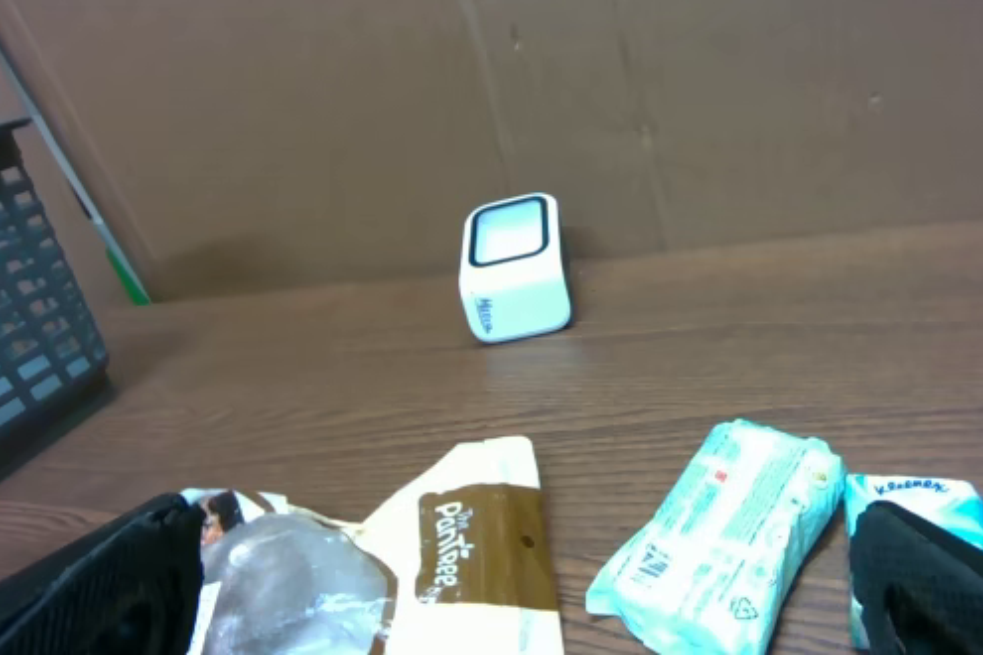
Determine the left-right offset of the teal packet seen at column 944, row 499 from the fingertips. Use inches. Roughly is fine.
Answer: right by 6
Robot, how far forward along the approach axis is the teal packet seen at column 944, row 499 from your fingertips, in inches? Roughly is fine. Just the number.
Answer: 5
